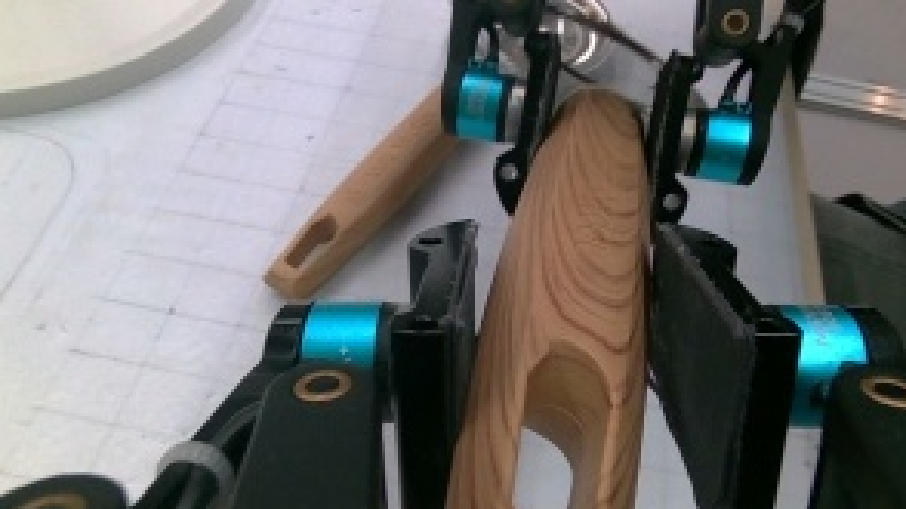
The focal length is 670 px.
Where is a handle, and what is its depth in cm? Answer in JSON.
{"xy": [559, 350], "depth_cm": 8.4}
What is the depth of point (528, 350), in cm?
8.3
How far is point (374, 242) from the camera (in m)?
0.243
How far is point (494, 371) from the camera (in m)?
0.083
